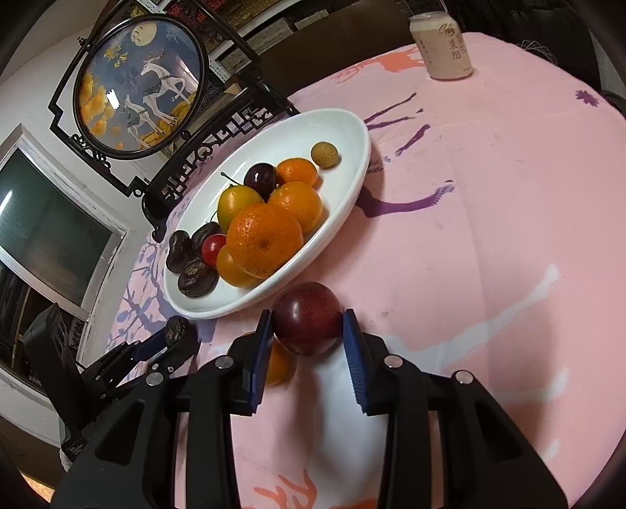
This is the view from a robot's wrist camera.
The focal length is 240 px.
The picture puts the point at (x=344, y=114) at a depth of 202mm.
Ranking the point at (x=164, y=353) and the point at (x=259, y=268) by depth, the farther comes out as the point at (x=164, y=353).
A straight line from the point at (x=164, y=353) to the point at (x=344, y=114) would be 273mm long.
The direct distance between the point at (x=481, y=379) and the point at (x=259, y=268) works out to 131mm.
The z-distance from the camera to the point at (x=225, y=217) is 160mm.
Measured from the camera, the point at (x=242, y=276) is 163mm away.
